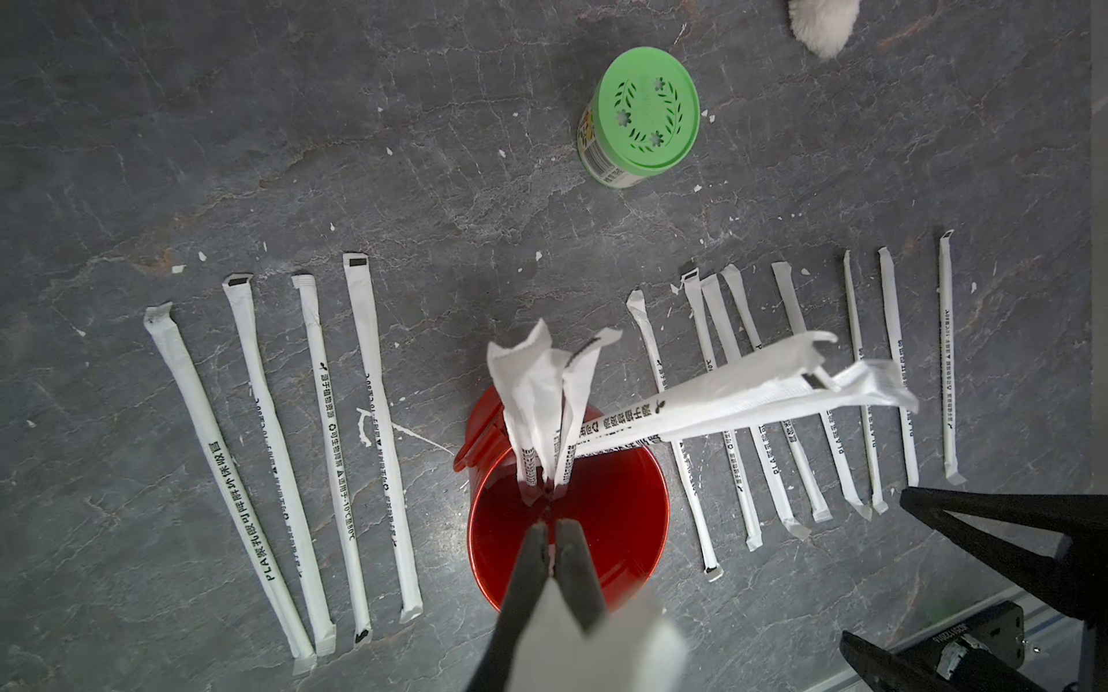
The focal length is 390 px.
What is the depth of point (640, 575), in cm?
18.4
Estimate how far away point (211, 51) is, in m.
0.223
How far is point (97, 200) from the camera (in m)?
0.215
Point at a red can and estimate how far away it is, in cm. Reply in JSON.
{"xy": [617, 522], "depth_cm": 21.3}
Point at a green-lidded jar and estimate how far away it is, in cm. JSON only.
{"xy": [640, 119], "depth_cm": 23.6}
